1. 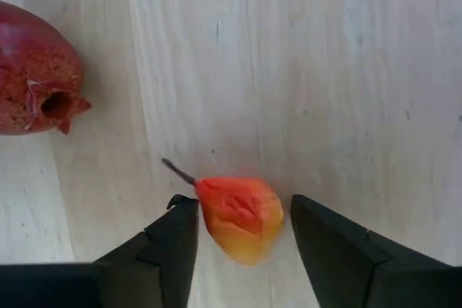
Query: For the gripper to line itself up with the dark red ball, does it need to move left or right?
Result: left
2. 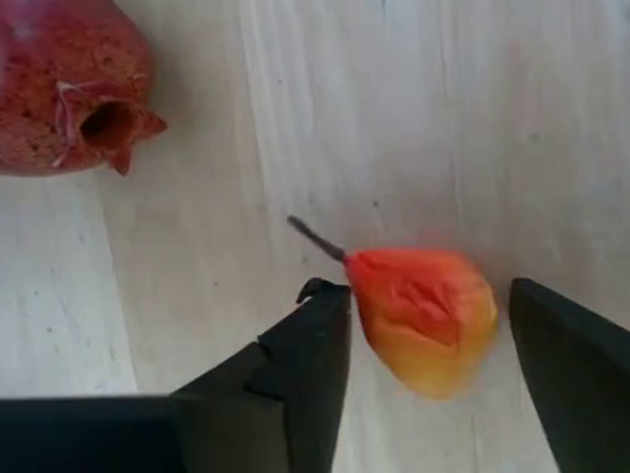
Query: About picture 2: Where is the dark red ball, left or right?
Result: left
